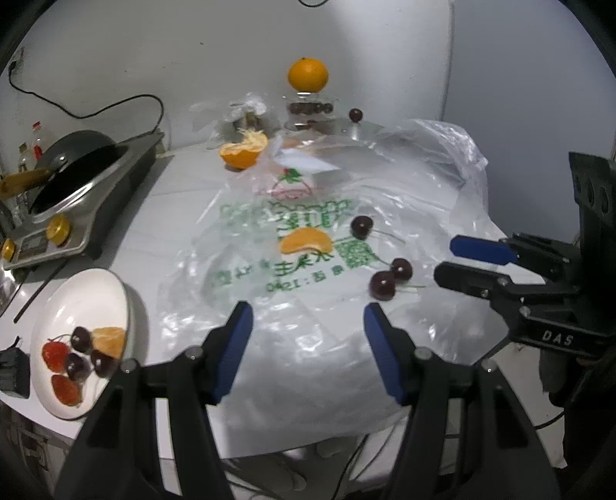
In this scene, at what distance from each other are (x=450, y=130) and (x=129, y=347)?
353mm

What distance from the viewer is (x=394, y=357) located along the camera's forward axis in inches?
2.94

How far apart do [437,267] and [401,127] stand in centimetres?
14.8

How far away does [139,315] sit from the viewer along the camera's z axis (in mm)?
198

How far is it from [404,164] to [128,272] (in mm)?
360

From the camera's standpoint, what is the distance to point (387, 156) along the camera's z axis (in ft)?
0.773

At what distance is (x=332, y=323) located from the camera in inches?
8.06

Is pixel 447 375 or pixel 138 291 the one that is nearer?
pixel 447 375

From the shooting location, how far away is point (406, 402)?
0.203 ft

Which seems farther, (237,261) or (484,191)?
(237,261)

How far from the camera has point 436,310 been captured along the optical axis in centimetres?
20.9

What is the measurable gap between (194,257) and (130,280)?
119mm

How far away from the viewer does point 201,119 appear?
1.777 feet

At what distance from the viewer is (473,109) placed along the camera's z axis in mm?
398

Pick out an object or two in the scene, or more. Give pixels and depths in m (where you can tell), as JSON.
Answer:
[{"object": "single cherry", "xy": [362, 226], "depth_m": 0.278}, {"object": "dark wok", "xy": [77, 169]}, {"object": "whole orange", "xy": [308, 75], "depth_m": 0.422}, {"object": "clear plastic bag", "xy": [347, 200]}, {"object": "white plate", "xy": [89, 285]}, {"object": "orange segment", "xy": [306, 240], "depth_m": 0.265}]

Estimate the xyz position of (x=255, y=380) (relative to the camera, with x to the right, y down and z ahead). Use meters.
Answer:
(-0.041, 0.105, 0.164)

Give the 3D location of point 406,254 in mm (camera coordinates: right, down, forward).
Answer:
(119, 7, 265)

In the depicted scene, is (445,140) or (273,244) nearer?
(445,140)
